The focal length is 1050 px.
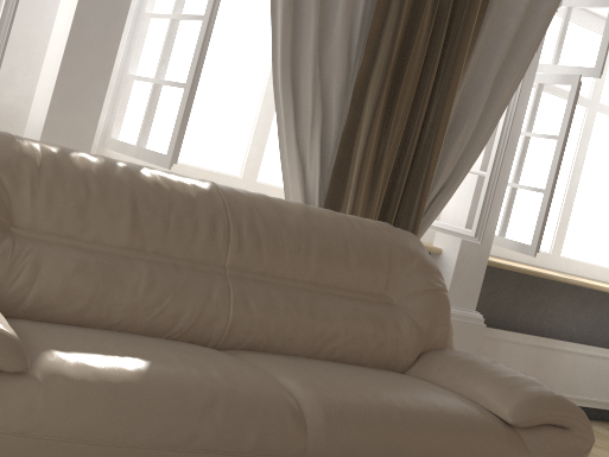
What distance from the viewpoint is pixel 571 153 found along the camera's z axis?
239 inches

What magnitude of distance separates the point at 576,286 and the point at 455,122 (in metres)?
1.97

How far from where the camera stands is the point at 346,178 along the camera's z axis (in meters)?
4.15

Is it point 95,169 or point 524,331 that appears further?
point 524,331

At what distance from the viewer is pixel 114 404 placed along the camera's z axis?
2.36 metres

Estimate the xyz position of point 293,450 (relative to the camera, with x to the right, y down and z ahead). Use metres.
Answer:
(-0.02, 0.53, 2.60)

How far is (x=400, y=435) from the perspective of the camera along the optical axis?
2.80 m

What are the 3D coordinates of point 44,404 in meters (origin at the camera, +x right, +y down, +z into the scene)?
(-0.54, 0.36, 2.27)

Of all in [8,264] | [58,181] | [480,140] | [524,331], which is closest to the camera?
[8,264]

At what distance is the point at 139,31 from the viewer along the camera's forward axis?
177 inches

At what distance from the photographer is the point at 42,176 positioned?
9.40 ft

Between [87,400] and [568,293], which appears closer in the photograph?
[87,400]

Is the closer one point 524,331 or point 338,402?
point 338,402

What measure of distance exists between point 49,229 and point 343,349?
99 centimetres

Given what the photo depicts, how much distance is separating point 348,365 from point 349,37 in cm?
145

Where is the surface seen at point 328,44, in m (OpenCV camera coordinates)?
(0.09, -0.72, 4.09)

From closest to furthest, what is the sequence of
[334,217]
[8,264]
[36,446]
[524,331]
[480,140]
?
[36,446] → [8,264] → [334,217] → [480,140] → [524,331]

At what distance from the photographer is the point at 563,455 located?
311 cm

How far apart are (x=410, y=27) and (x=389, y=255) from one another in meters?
1.12

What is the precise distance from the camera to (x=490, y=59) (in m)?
4.50

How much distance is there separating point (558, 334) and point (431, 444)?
134 inches

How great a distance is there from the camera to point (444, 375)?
10.9 feet

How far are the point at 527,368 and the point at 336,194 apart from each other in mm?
2202
